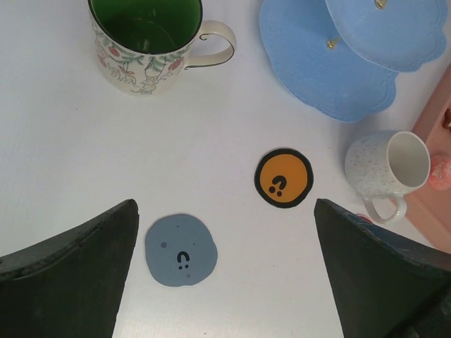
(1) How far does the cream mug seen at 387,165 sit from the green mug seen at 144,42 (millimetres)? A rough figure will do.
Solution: 340 millimetres.
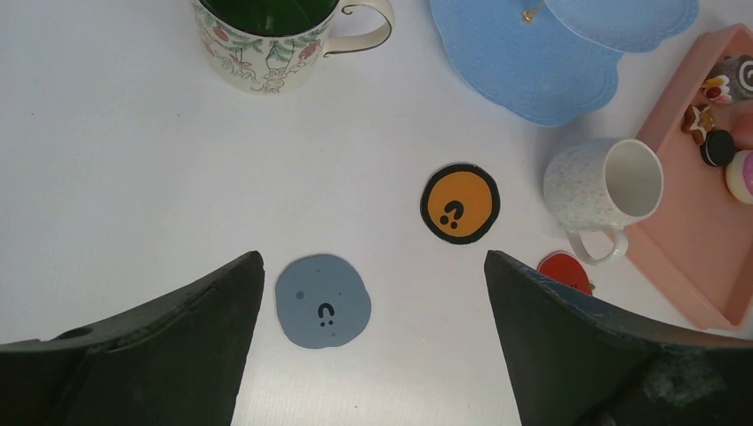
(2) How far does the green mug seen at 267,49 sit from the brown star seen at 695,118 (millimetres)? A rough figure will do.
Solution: 515 millimetres.
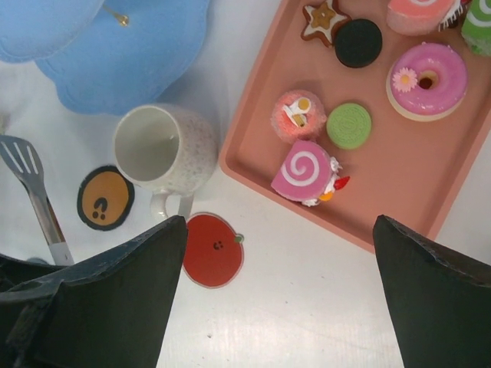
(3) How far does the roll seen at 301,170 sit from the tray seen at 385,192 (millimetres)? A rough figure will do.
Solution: 89 millimetres.
